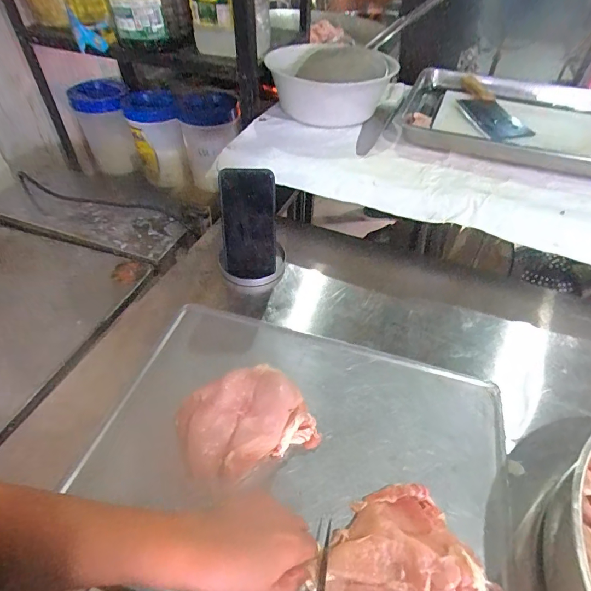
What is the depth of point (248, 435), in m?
0.45
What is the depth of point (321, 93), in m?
0.86
